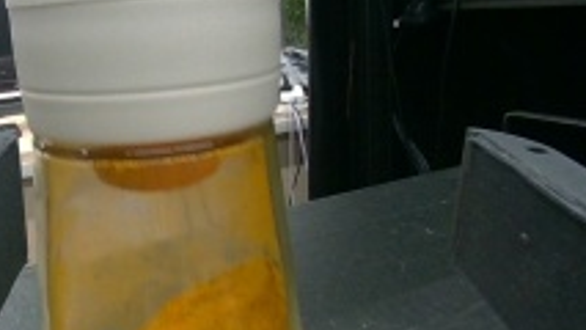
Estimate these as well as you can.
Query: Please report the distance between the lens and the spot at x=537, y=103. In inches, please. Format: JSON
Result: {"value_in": 44.9}
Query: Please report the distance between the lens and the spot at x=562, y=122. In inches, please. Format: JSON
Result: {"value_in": 16.8}
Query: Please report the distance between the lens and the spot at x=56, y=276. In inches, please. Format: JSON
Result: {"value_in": 3.6}
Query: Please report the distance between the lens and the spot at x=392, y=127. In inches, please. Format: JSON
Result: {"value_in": 55.1}
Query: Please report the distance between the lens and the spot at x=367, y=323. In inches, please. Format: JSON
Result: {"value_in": 9.4}
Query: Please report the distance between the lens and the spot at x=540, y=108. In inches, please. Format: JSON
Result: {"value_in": 45.0}
